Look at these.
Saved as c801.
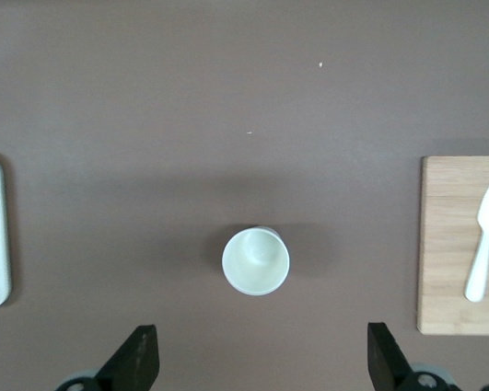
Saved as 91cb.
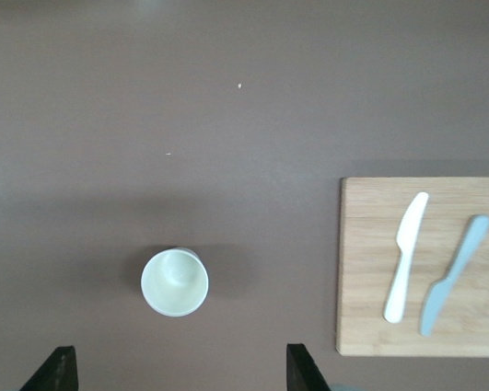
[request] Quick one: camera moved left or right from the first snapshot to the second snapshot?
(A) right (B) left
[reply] A
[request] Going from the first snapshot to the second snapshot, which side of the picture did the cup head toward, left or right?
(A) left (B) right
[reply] A
